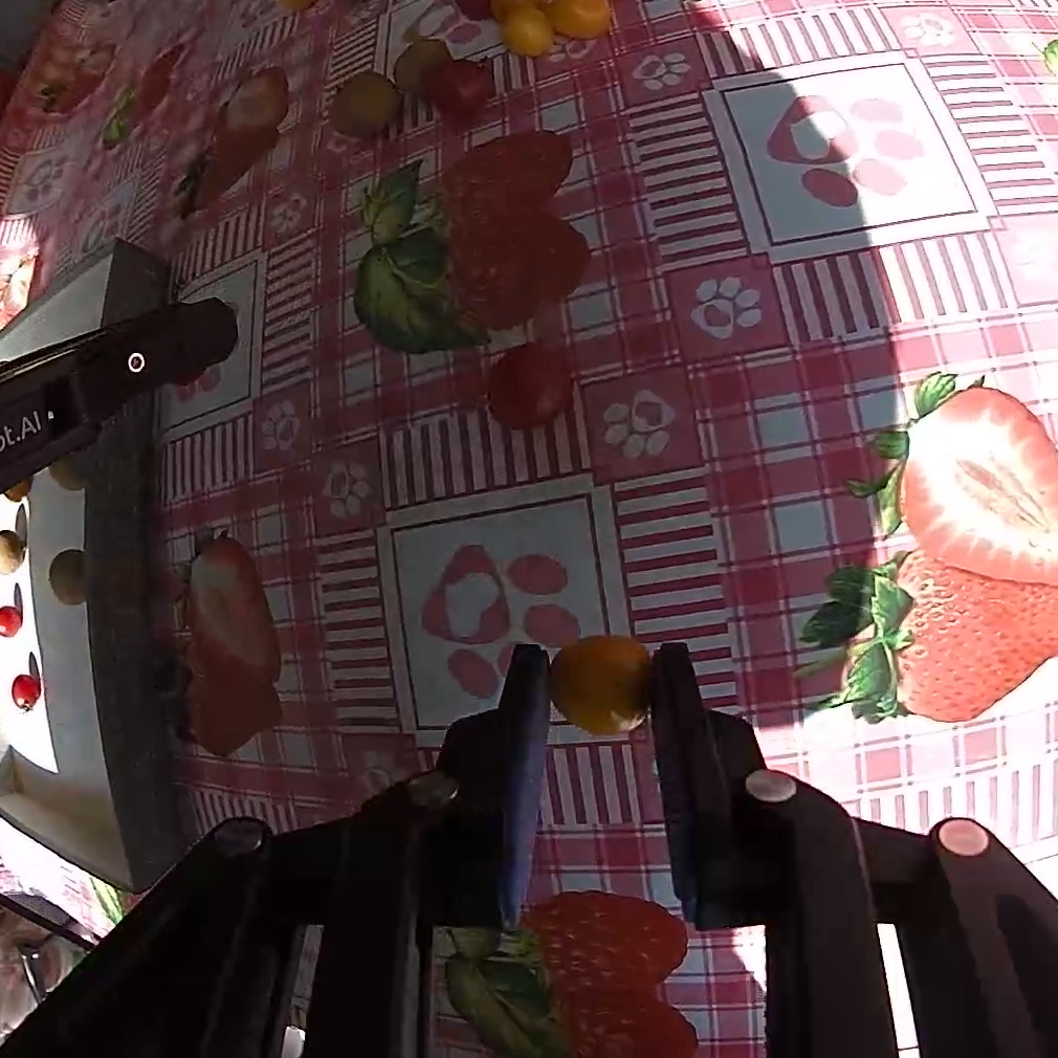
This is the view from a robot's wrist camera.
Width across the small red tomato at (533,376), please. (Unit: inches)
0.9 inches
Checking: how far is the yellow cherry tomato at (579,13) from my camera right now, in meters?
0.176 meters
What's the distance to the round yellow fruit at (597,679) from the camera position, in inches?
4.4 inches
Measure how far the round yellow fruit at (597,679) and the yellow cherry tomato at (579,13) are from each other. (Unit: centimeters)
21.1 centimeters
